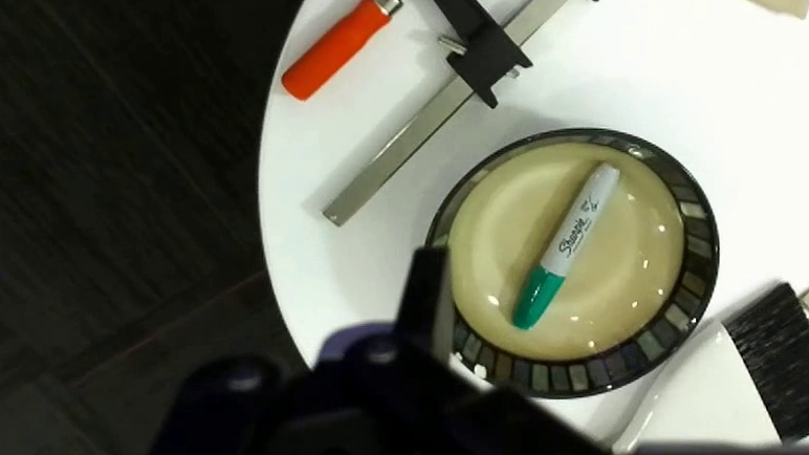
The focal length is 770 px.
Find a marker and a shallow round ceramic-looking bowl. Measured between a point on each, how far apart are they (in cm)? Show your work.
Marker: pixel (549, 273), depth ≈ 52.1 cm
Shallow round ceramic-looking bowl: pixel (618, 320), depth ≈ 56.5 cm
Offset in the image plane ≈ 6.6 cm
Depth offset = 56.5 - 52.1 = 4.4 cm
Total distance = sqrt(offset in the image plane^2 + depth offset^2) = sqrt(6.6^2 + 4.4^2) = 7.9 cm
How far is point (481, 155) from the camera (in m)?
0.53
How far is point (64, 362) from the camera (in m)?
1.33
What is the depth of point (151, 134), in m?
1.21
